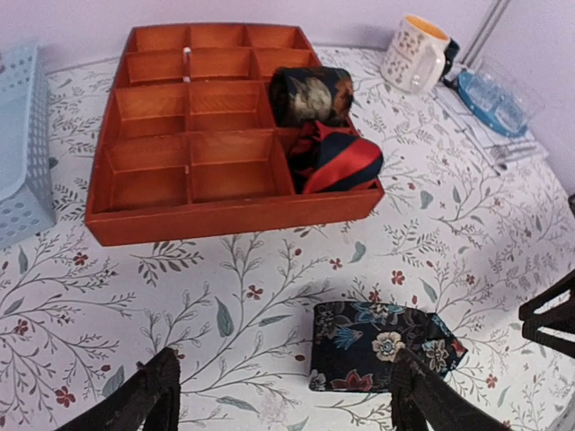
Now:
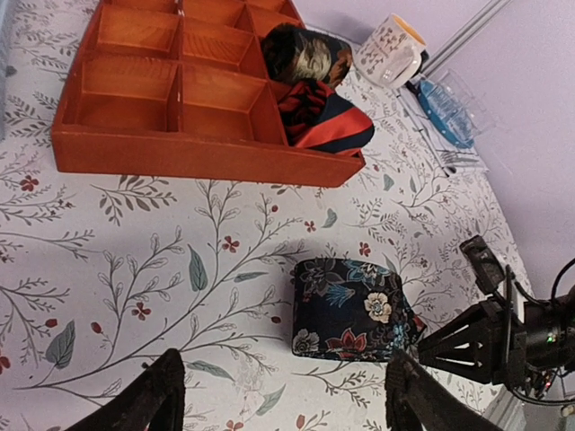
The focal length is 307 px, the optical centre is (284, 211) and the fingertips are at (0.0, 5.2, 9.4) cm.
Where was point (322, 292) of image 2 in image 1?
[331, 335]
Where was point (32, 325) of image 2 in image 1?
[91, 370]
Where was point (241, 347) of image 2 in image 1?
[265, 384]
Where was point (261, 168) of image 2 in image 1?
[277, 218]
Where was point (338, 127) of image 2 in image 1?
[341, 166]
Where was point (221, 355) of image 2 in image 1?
[247, 391]
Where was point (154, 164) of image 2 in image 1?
[179, 231]
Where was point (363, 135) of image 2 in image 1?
[372, 167]
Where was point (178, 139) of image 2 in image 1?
[189, 211]
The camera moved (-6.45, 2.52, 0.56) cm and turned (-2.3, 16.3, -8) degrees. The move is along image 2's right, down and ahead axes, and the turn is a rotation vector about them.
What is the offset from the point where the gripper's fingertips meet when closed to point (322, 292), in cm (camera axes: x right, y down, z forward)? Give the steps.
Match in image 1: (331, 335)
Lens distortion: small
Corrected for the turn = (331, 335) rotated by (2.3, -16.3, 8) degrees = (227, 321)
Disparity in x = 227 - 322 = -95 px
Pixels from centre = 227 - 284 = -57 px
Depth = (focal length × move right - pixels from centre × move ahead) / disparity = (307 × (-6.45) - (-57) × 0.56) / (-95) = (-1980.15 - (-31.92)) / (-95) = -1948.23 / (-95) = 20.5 cm
Right of the camera ≈ 2.6 cm
Down from the camera ≈ 5.6 cm
From the fingertips = (right, down, depth) - fingertips = (2.6, 5.6, 20.5) - (0.0, 5.2, 9.4) = (2.6, 0.4, 11.1) cm
If I closed now, would that point be between the fingertips? no
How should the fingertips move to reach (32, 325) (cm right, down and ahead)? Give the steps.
Match in image 1: (91, 370)
Lens distortion: too large to triangulate
Depth ≈ 13.9 cm
Right of the camera ≈ -15.9 cm
Down from the camera ≈ 7.2 cm
From the fingertips = (right, down, depth) - fingertips = (-15.9, 7.2, 13.9) - (0.0, 5.2, 9.4) = (-15.9, 2.0, 4.5) cm
If I closed now, would that point be between the fingertips? no
